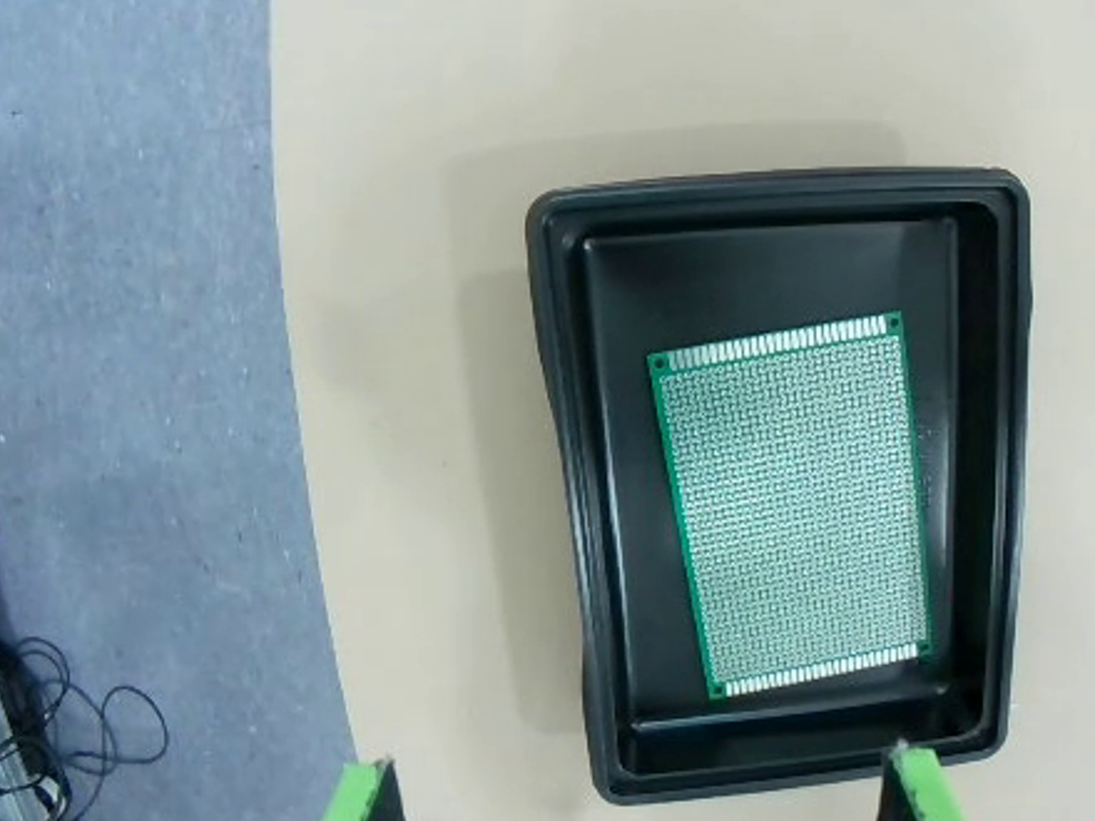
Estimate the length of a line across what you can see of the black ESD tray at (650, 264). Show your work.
Real size: about 13.3 cm
Edge pixels: (568, 498), (1021, 457)
Size in the image = sqrt((1021 - 568)^2 + (498 - 457)^2) = 455 px
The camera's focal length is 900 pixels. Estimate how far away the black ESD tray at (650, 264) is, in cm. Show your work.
Distance = focal length * real size / size in the image = 900 * 13.3 / 455 = 26.3 cm
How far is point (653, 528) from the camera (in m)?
0.282
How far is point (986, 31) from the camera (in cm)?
24.2
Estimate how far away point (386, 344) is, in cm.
26.3
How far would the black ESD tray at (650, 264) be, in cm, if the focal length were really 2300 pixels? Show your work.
Distance = focal length * real size / size in the image = 2300 * 13.3 / 455 = 67.2 cm
